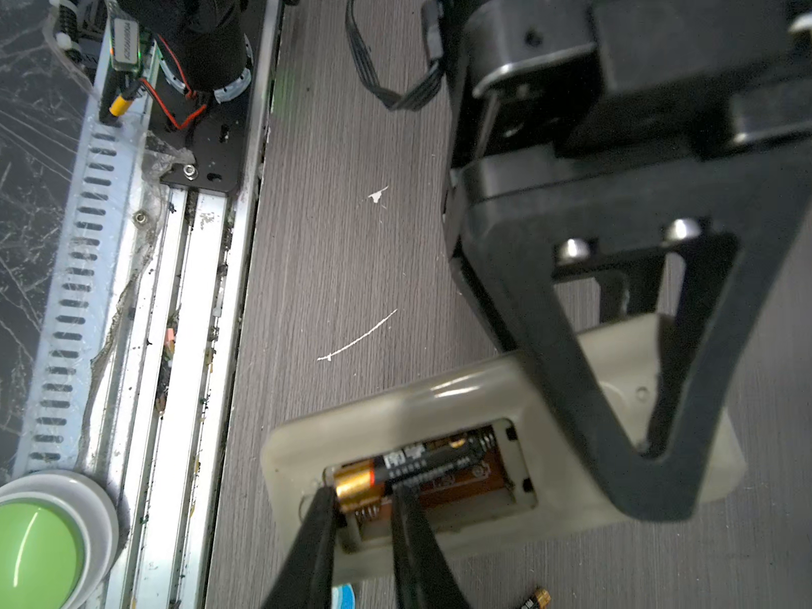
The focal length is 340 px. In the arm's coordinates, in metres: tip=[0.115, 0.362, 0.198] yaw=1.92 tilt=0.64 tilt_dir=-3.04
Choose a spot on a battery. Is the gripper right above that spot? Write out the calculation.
Battery: pixel (407, 467)
Going straight down, the gripper lands at: (360, 501)
Gap right in the picture ≈ 0.013 m
Gap up in the picture ≈ 0.009 m
Picture right, in the arm's axes = (cos(yaw), sin(yaw)) = (cos(1.92), sin(1.92)) = (-0.342, 0.940)
Picture up, in the arm's axes = (-sin(yaw), cos(yaw)) = (-0.940, -0.342)
Move = gap right * picture right + gap up * picture up = 0.013 * (-0.342, 0.940) + 0.009 * (-0.940, -0.342) = (-0.013, 0.009) m
Target = tip + move = (0.115, 0.362) + (-0.013, 0.009) = (0.102, 0.371) m
Length of the move = sqrt((-0.013)^2 + 0.009^2) = 0.016 m
Lined up (within 0.02 m)? 0.016 < 0.02, so yes
